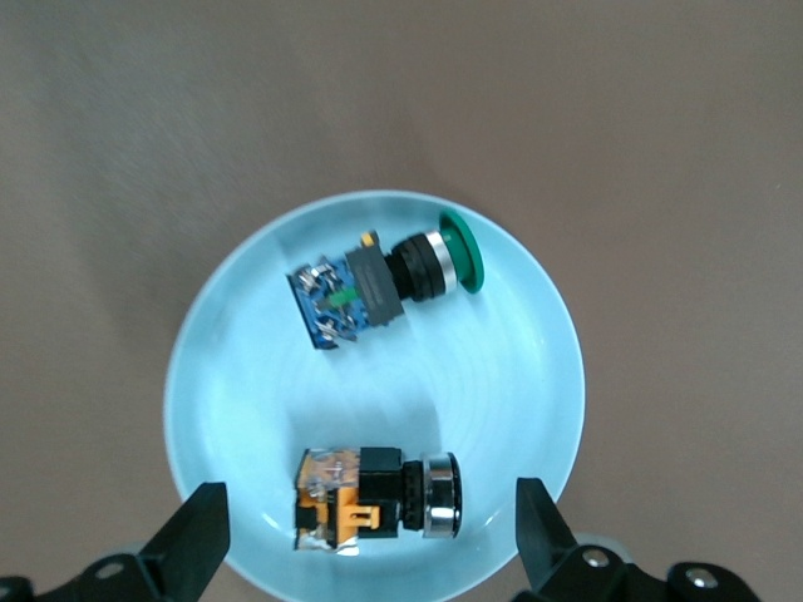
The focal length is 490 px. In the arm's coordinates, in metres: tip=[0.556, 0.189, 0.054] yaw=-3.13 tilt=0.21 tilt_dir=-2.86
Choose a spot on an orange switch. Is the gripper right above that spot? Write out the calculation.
Orange switch: at (374, 498)
Going straight down, the gripper lands at: (359, 446)
Offset right in the image: about 0.003 m
Offset up in the image: about -0.014 m
Image right, in the arm's axes = (cos(yaw), sin(yaw)) = (cos(-3.13), sin(-3.13)) = (-1.000, -0.012)
Image up, in the arm's axes = (-sin(yaw), cos(yaw)) = (0.012, -1.000)
Move = offset right * image right + offset up * image up = 0.003 * (-1.000, -0.012) + (-0.014) * (0.012, -1.000) = (-0.003, 0.014) m
Goal = tip + move = (0.556, 0.189) + (-0.003, 0.014) = (0.553, 0.203) m
Distance to move = sqrt((-0.003)^2 + 0.014^2) = 0.014 m
Lined up (within 0.02 m)? 0.014 < 0.02, so yes
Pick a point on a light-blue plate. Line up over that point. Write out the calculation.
Light-blue plate: at (527, 375)
Going straight down, the gripper lands at: (359, 446)
Offset right in the image: about 0.085 m
Offset up in the image: about 0.024 m
Image right, in the arm's axes = (cos(yaw), sin(yaw)) = (cos(-3.13), sin(-3.13)) = (-1.000, -0.012)
Image up, in the arm's axes = (-sin(yaw), cos(yaw)) = (0.012, -1.000)
Move = offset right * image right + offset up * image up = 0.085 * (-1.000, -0.012) + 0.024 * (0.012, -1.000) = (-0.085, -0.025) m
Goal = tip + move = (0.556, 0.189) + (-0.085, -0.025) = (0.471, 0.164) m
Distance to move = sqrt((-0.085)^2 + (-0.025)^2) = 0.089 m
Already lined up (within 0.02 m)? 0.089 >= 0.02, so no
